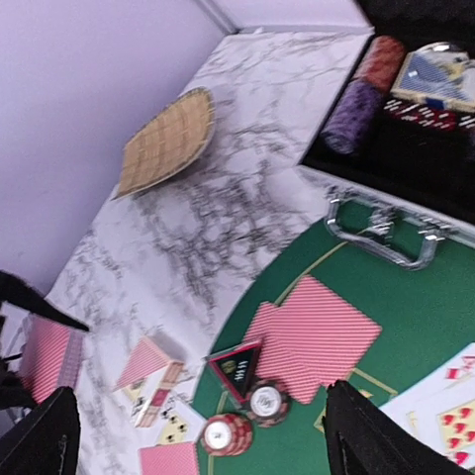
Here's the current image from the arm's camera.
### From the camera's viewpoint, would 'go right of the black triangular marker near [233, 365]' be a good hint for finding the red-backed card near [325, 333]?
yes

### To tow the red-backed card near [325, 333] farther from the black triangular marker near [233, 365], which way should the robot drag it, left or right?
right

